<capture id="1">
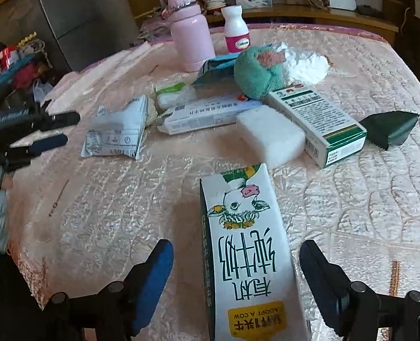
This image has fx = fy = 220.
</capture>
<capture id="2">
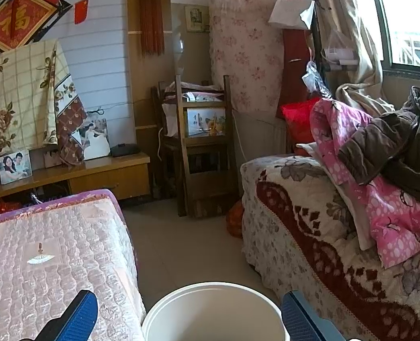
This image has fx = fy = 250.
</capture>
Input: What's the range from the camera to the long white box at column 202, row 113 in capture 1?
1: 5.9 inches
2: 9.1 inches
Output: 2
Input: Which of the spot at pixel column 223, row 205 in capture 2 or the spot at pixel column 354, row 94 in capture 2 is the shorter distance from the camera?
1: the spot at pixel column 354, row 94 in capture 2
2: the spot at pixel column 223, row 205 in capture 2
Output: 1
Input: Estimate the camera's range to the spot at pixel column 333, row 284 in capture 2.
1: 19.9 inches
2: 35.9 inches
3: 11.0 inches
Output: 1
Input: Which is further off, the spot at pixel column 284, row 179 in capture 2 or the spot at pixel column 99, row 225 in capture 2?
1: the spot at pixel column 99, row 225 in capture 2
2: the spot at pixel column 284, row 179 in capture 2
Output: 2
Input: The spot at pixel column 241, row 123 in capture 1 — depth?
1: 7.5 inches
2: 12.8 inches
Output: 1
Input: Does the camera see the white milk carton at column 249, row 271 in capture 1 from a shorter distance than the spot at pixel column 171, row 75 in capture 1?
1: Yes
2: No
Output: 1
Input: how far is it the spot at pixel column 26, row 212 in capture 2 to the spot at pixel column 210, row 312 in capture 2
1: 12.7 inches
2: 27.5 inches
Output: 2
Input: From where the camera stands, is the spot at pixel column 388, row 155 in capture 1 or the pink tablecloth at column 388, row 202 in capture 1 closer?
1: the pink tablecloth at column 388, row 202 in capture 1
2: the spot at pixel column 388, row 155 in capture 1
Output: 1
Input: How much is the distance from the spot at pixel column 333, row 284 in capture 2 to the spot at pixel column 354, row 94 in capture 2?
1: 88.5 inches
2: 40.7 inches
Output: 2
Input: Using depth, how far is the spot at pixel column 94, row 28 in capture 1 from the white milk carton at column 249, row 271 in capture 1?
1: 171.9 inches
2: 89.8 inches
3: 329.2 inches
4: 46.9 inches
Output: 2
